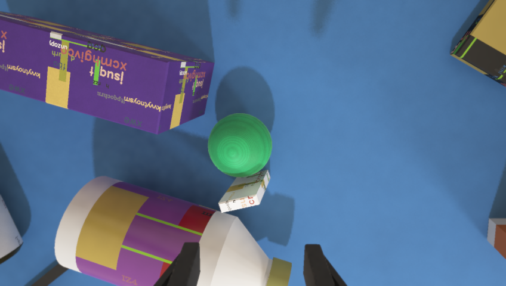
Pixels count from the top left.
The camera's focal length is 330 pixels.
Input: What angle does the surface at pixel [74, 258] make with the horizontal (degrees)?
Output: 11
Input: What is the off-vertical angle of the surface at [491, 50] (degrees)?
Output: 90
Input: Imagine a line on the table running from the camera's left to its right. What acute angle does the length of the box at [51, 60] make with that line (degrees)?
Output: 13
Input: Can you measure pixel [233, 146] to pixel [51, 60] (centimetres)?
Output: 10.7
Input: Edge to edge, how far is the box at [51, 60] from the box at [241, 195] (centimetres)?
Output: 5.3
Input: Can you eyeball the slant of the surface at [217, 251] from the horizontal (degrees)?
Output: 47
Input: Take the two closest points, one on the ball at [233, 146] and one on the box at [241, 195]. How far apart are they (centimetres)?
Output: 0.5
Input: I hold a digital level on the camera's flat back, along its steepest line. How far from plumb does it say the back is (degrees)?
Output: 73
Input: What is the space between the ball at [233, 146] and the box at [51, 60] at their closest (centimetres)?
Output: 1.4
